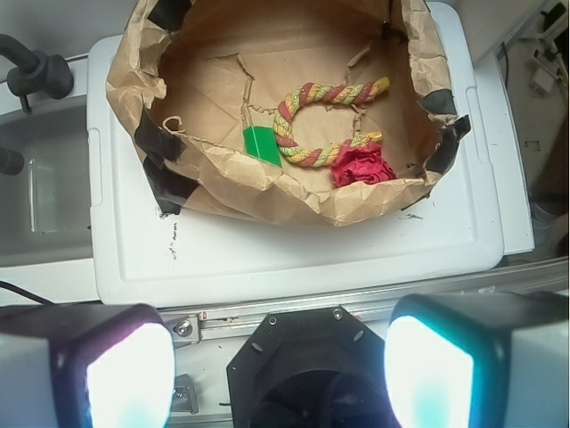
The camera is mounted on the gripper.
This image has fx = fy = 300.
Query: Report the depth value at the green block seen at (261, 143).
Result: ~26.7cm.
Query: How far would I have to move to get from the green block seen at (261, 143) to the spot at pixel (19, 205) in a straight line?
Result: ~27.3cm.
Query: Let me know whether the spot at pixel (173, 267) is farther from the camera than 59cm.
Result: Nope.
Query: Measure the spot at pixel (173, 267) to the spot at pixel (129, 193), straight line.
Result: ~8.7cm.
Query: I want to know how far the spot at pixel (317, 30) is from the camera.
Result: ~30.0cm.
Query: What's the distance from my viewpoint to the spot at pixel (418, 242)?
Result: ~28.5cm.
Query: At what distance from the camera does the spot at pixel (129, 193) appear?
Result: ~29.3cm.
